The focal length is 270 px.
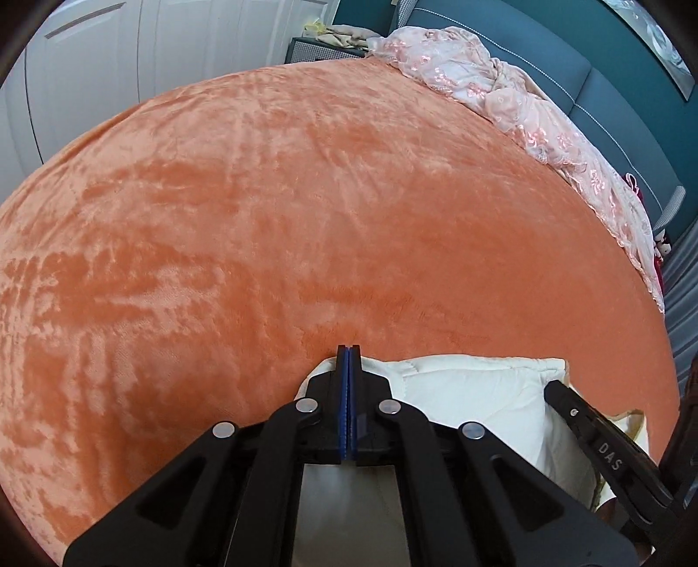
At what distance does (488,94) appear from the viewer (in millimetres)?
641

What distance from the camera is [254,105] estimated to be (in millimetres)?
258

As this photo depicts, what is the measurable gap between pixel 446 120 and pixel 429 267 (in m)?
0.454

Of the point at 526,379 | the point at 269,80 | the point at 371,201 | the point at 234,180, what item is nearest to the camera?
the point at 526,379

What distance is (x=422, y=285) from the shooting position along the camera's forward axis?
176mm

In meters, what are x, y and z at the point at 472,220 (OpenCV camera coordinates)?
(0.126, -0.064, 0.247)

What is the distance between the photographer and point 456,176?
294mm

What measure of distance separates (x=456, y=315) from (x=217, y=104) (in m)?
0.339

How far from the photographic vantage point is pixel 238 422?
9.9 centimetres

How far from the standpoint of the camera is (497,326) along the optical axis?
0.177m

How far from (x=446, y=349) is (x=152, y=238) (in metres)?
0.194

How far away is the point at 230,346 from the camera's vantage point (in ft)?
0.384

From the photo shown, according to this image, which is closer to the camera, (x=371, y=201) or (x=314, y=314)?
(x=314, y=314)

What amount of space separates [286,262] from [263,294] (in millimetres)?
25

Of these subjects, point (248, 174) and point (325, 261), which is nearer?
point (325, 261)

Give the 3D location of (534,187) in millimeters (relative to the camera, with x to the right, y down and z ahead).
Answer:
(381, -197, 427)

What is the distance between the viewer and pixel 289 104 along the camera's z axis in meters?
0.281
